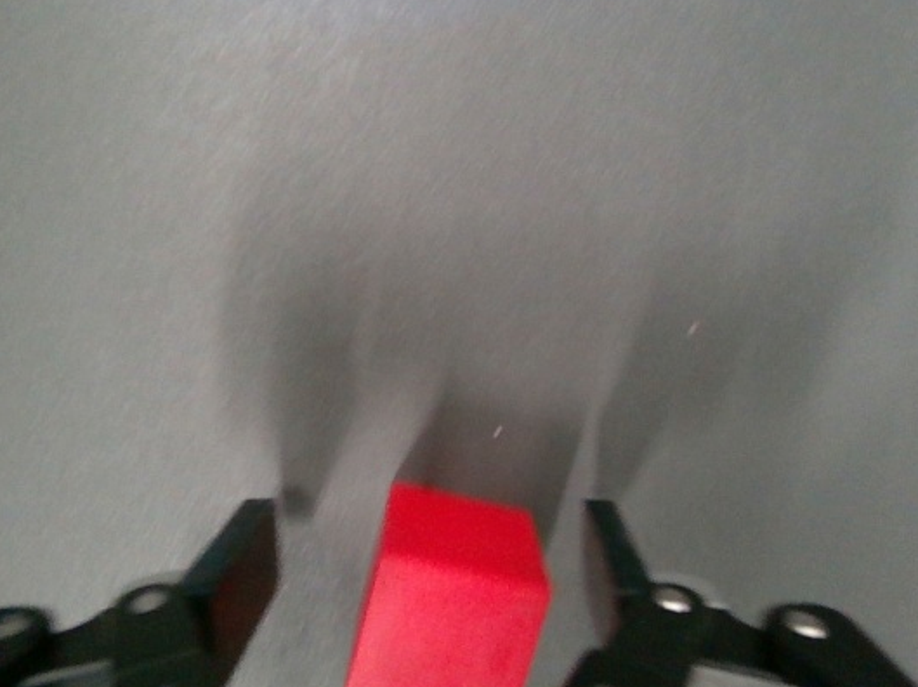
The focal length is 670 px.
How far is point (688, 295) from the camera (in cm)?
15.2
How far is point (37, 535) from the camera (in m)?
0.154
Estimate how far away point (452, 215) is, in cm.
14.8
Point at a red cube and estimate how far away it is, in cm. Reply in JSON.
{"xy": [460, 590], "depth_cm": 12.2}
